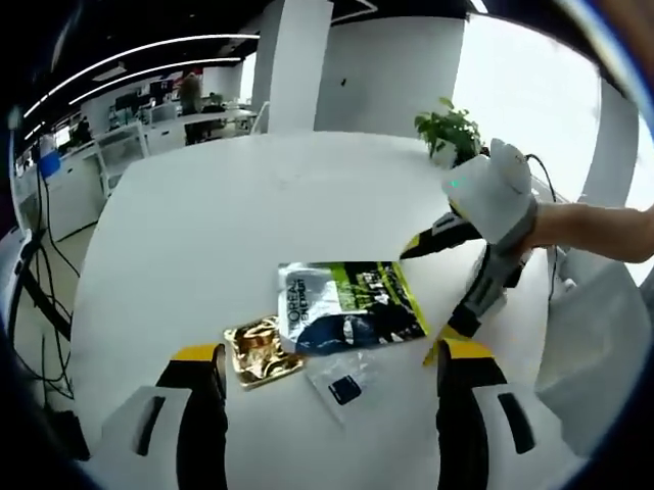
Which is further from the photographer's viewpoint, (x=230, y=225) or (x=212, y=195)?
(x=212, y=195)

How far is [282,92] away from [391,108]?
1422mm

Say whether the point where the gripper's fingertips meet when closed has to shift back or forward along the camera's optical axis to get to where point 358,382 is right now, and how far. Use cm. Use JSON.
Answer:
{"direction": "forward", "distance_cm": 3.8}

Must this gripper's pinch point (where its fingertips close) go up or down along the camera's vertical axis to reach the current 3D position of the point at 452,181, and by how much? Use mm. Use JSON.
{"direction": "up", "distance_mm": 103}

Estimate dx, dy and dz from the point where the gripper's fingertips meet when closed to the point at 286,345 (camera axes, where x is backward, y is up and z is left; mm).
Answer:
(-57, -42, 39)

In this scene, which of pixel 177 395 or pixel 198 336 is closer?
pixel 177 395

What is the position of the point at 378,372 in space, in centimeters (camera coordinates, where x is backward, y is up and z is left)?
(-17.2, -11.8, -4.4)

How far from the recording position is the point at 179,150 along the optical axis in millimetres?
643

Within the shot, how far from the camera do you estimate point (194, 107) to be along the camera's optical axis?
2.281 meters

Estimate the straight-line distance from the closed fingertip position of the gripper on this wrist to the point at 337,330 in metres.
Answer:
0.086

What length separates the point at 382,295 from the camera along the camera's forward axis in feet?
0.802

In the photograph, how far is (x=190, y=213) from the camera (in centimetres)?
32.2

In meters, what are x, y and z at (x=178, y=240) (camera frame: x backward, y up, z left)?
(-0.266, 0.007, 0.230)

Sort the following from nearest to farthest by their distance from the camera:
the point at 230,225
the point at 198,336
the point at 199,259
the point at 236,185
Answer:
the point at 198,336 < the point at 199,259 < the point at 230,225 < the point at 236,185

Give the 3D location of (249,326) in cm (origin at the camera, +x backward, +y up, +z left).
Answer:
(-19.0, -7.9, 8.0)

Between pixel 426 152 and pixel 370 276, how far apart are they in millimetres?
1181

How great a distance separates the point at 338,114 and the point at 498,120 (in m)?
2.329

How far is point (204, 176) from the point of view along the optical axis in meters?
0.453

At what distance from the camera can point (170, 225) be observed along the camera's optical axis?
0.950ft

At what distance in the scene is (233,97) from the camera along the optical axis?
157.00 inches

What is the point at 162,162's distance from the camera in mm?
532

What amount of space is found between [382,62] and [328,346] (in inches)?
128.83

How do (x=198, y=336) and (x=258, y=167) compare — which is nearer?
(x=198, y=336)

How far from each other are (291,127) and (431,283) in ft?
9.491

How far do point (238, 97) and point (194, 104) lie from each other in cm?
232.7

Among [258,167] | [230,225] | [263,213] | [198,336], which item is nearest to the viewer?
[198,336]

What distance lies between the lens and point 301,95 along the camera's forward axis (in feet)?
7.674
